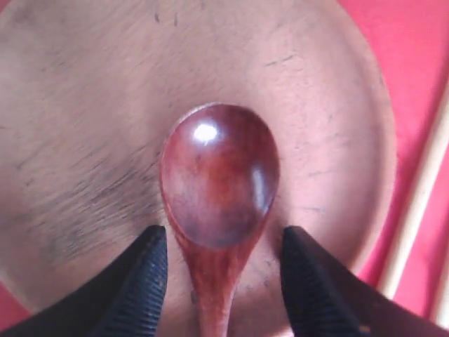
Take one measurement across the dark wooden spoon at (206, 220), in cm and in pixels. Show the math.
Physical size ≈ 3.2 cm
Endpoints: (168, 220), (266, 220)
Size in pixels = 266 - 168 = 98 px
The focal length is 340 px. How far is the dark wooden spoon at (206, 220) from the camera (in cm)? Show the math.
Distance from the camera = focal length × physical size / size in pixels = 340 × 3.2 / 98 = 11.1 cm
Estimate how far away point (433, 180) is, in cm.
12.9
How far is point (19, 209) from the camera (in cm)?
12.5
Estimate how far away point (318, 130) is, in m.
0.125
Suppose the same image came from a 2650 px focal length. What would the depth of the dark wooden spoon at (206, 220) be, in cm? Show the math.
Distance from the camera = focal length × physical size / size in pixels = 2650 × 3.2 / 98 = 86.5 cm
